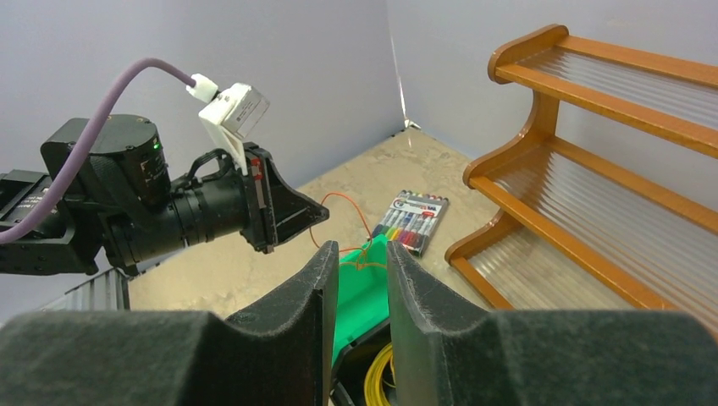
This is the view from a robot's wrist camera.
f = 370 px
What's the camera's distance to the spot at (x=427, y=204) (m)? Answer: 0.672
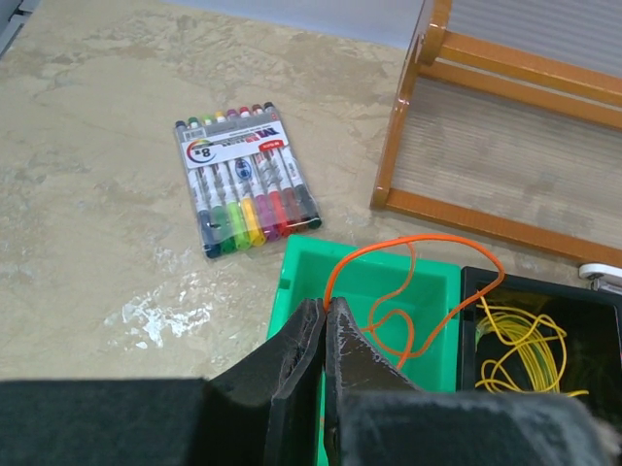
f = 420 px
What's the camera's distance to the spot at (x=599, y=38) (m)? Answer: 0.290
